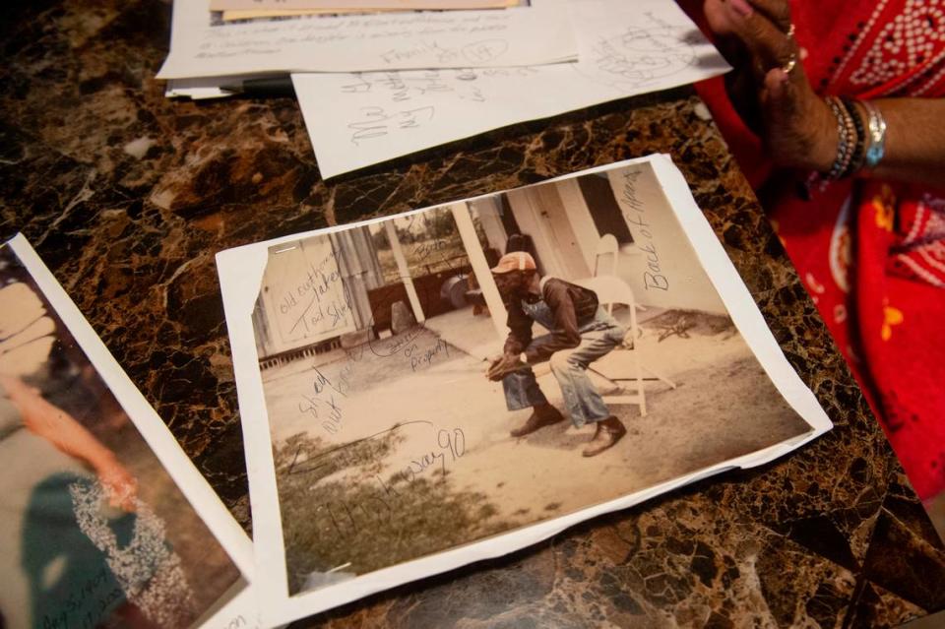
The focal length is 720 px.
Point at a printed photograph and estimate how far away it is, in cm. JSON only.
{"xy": [496, 371], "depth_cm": 35.9}
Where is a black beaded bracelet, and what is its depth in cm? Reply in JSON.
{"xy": [841, 139], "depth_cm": 47.5}
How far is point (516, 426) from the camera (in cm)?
34.6
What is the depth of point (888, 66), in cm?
48.8
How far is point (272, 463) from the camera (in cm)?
34.6
